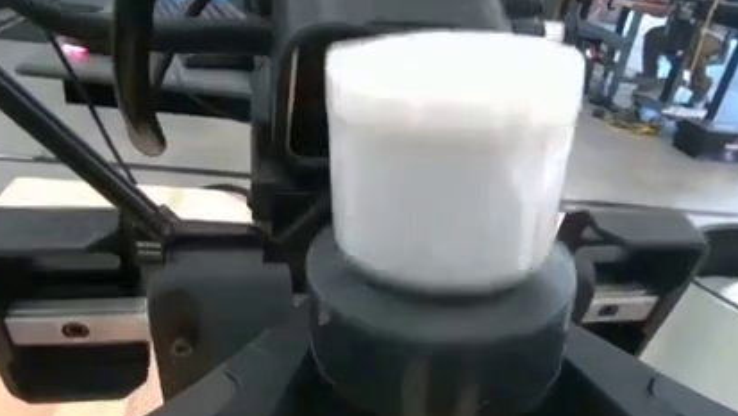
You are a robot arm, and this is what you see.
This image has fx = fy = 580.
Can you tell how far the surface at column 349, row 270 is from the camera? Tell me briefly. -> About 7.8 centimetres.
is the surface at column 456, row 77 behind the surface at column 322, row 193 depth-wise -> no
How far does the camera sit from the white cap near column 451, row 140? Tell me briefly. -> Looks like 6.5 centimetres.
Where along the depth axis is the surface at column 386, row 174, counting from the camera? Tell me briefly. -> It's about 6.9 centimetres away.
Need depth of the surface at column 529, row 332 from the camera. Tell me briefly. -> It's about 6.9 centimetres away.
